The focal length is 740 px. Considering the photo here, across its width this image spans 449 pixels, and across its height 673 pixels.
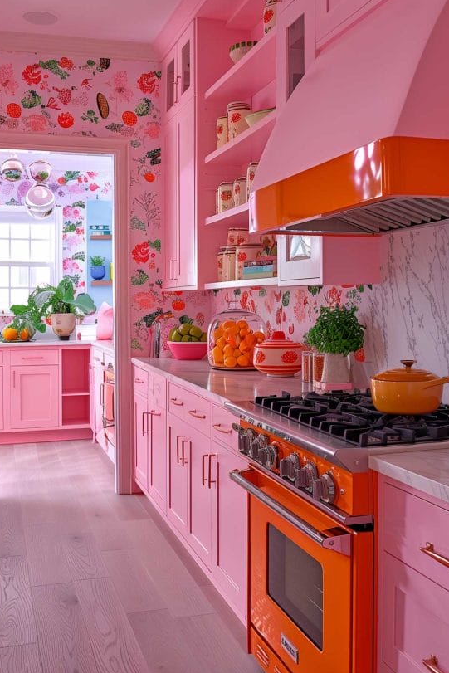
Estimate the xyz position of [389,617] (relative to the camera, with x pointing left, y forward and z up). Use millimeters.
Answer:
(-363, 1627, -618)

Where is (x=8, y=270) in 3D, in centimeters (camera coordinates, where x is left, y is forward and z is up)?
(225, 766, 68)

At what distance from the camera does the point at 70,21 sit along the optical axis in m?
4.22

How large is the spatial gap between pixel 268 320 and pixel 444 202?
1964mm

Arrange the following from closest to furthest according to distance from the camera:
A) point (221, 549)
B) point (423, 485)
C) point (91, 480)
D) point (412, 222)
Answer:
point (423, 485) → point (412, 222) → point (221, 549) → point (91, 480)

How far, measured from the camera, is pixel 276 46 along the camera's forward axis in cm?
292

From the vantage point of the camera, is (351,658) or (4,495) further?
(4,495)

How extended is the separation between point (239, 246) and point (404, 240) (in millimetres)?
1271

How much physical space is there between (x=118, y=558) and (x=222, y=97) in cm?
244

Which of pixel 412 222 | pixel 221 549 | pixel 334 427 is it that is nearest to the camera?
pixel 334 427

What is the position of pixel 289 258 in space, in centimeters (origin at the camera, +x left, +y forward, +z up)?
(-25, 287, 30)

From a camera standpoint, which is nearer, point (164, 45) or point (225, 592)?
point (225, 592)

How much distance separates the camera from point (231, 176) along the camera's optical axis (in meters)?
4.11

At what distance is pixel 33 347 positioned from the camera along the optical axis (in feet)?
21.3

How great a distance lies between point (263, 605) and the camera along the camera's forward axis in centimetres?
231

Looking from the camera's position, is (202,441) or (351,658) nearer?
(351,658)

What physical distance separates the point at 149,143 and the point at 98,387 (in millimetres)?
2246

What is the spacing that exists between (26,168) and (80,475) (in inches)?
141

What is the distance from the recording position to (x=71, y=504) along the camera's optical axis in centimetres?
448

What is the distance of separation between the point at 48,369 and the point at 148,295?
7.18 feet

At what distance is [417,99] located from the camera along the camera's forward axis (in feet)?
5.50

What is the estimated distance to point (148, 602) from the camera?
2995 millimetres

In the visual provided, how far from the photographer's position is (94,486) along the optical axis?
493cm
